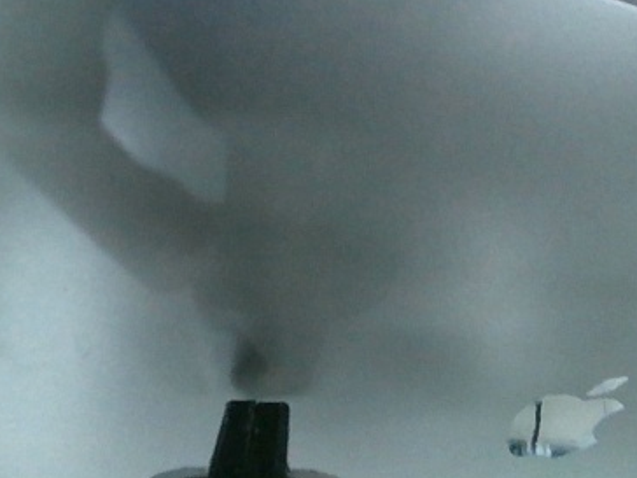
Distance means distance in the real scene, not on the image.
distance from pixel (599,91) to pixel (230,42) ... 0.085 m
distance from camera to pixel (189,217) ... 0.154 m
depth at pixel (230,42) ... 0.133 m
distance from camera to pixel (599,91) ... 0.155 m
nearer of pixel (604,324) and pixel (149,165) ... pixel (149,165)
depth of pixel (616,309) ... 0.194 m
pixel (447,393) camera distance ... 0.200 m
